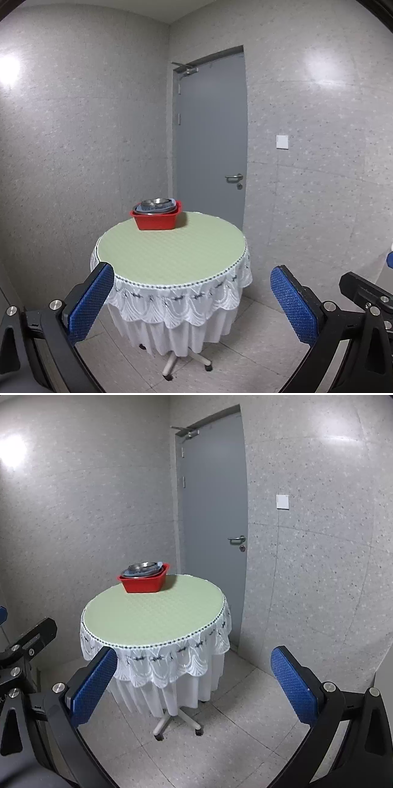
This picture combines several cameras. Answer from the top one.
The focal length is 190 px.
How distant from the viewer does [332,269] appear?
41.35 inches

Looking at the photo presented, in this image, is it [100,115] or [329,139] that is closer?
[329,139]

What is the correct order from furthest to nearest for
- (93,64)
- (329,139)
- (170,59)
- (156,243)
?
(170,59) → (93,64) → (329,139) → (156,243)

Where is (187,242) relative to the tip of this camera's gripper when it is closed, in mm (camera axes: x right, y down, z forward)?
(-34, 148, 646)

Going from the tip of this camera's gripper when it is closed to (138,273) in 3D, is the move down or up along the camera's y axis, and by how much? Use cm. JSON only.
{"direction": "down", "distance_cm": 21.1}

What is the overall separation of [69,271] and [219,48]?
2480mm

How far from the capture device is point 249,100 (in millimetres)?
1287

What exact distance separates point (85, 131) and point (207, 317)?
5.233 feet

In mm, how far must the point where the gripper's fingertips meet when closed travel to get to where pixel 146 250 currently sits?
633

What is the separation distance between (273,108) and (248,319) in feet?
5.666

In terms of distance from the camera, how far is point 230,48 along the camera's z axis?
1.242 meters

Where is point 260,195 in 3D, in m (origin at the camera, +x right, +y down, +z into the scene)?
(0.499, -0.009, 1.407)

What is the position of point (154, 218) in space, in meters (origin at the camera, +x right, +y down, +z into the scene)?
(-0.187, 0.100, 0.838)

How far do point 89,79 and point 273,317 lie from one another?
8.776 ft

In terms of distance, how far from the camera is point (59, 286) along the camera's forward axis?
1.300m

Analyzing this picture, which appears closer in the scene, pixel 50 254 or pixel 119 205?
pixel 50 254

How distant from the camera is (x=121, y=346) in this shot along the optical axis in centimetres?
103.5

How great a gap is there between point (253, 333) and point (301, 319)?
1.613 m

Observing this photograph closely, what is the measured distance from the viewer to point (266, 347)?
3.422 ft

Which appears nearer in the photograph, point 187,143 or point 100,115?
point 100,115

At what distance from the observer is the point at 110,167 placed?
5.235 ft

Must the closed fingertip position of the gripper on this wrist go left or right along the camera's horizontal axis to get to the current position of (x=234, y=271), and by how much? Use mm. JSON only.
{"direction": "right", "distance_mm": 134}

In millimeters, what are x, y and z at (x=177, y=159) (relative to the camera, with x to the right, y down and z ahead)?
(-204, -415, 2060)

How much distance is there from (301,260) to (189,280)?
3.643 feet

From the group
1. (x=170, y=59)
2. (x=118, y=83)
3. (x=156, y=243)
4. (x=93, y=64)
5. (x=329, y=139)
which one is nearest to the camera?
(x=156, y=243)

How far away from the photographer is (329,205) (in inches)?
40.75

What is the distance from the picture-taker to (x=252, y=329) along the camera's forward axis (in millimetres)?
1247
